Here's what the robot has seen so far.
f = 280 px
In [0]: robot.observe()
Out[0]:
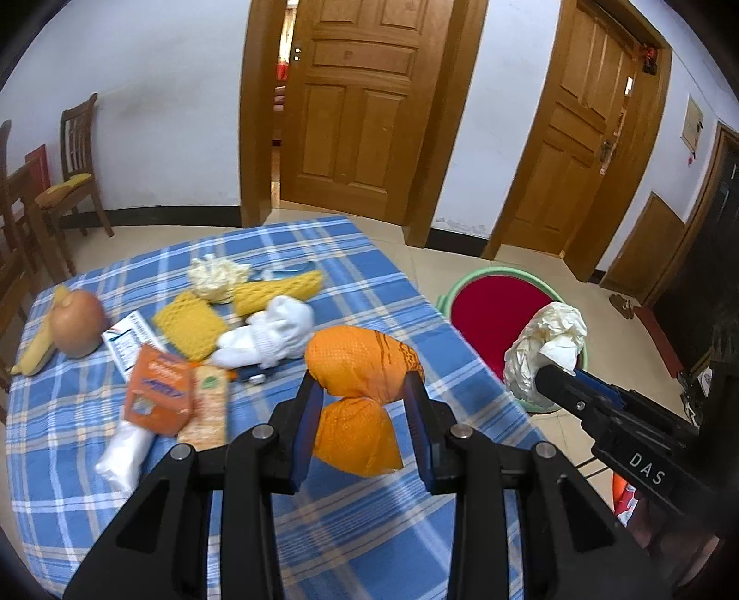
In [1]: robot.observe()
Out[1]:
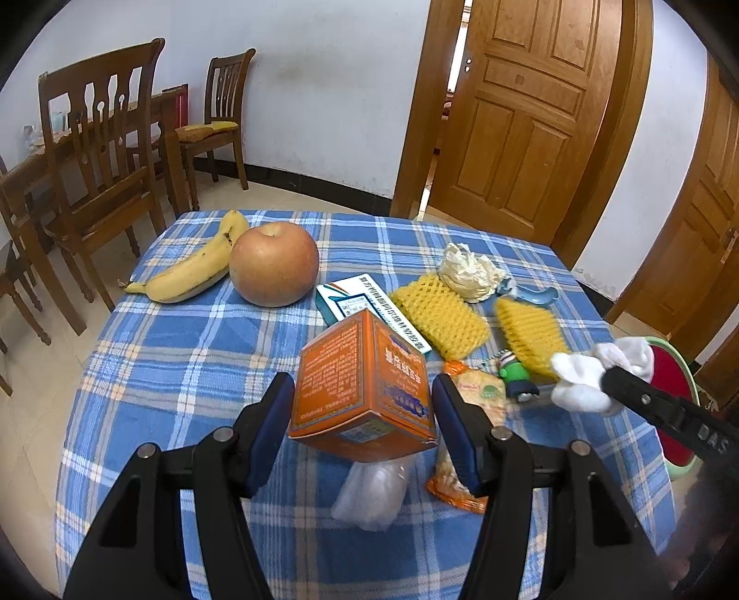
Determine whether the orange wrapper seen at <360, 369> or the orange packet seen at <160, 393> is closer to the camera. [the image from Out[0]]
the orange wrapper
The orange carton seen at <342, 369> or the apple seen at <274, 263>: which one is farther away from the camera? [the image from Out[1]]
the apple
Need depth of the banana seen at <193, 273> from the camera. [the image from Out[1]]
0.206 m
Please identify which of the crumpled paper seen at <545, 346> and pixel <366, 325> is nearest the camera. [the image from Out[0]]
the crumpled paper seen at <545, 346>
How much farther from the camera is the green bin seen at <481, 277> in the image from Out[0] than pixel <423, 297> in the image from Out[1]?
0.189 m
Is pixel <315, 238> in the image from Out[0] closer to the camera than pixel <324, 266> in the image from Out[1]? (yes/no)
no
